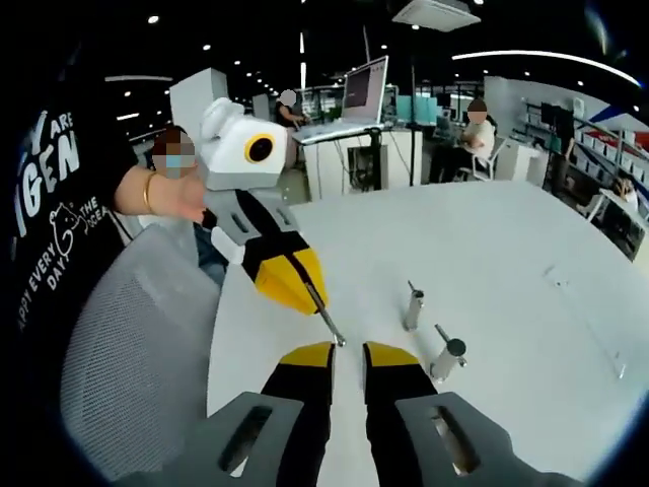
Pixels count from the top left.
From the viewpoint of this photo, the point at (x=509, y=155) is 2.250 m away.
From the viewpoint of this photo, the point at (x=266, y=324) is 0.269 m away.
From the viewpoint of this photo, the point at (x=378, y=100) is 0.536 m away.
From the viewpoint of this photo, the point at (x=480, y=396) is 0.152 m away.
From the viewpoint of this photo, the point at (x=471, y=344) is 0.208 m away.
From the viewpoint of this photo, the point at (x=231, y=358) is 0.225 m away.
